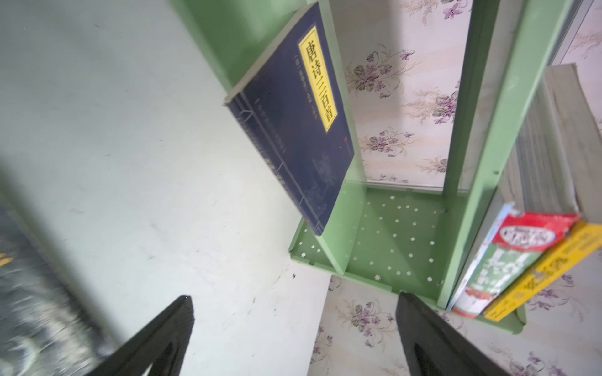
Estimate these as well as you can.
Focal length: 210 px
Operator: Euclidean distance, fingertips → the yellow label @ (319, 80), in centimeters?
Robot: About 19.6 cm
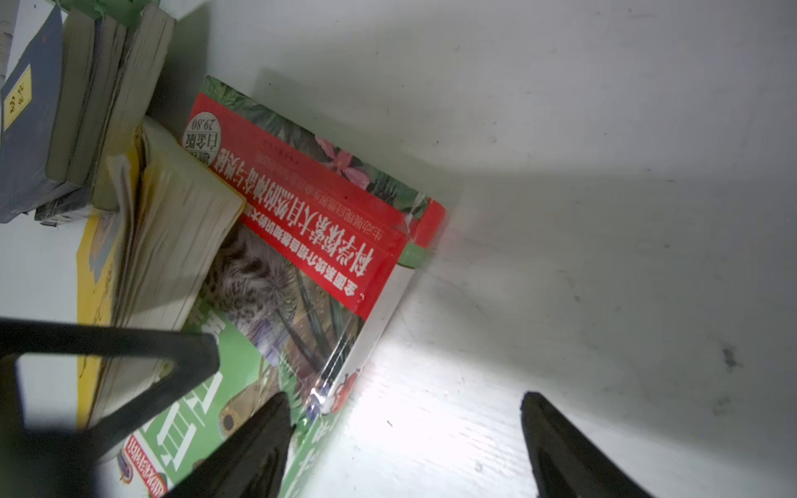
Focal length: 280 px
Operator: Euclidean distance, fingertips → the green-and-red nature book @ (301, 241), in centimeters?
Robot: About 9.3 cm
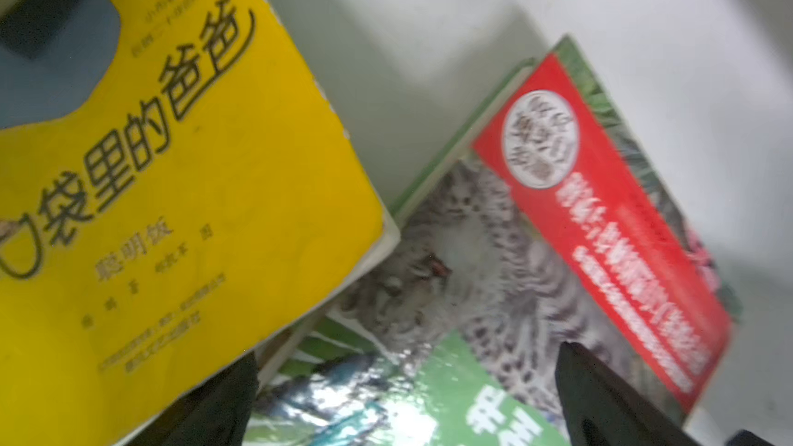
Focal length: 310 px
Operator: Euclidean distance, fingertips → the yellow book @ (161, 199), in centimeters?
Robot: About 8.4 cm
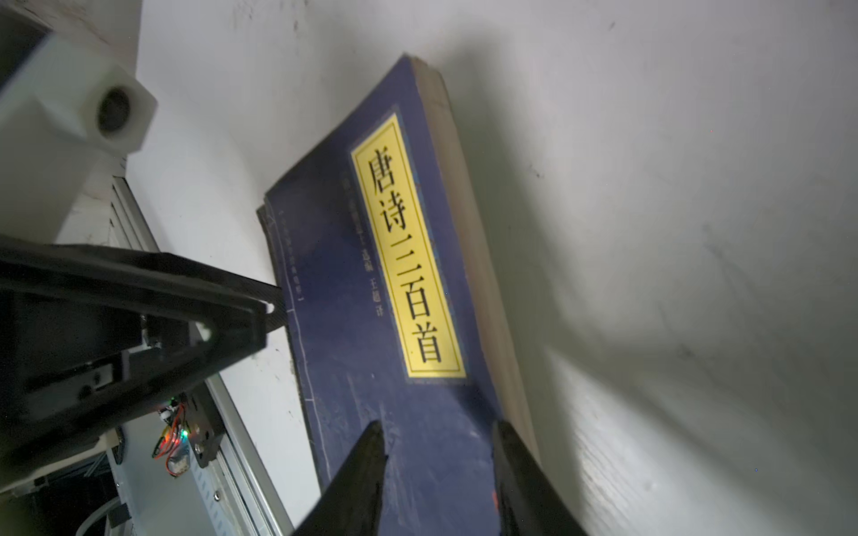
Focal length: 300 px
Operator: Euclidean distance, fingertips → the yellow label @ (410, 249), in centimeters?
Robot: About 6.2 cm
